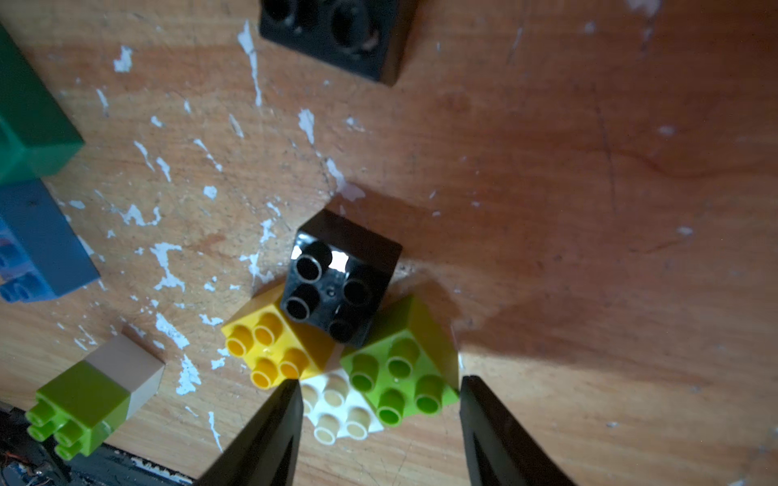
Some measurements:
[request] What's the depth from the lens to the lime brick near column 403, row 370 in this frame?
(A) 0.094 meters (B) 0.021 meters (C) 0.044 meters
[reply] A
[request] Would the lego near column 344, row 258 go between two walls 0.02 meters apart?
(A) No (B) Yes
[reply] A
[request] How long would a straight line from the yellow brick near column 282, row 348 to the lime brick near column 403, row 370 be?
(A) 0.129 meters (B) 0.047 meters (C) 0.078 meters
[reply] B
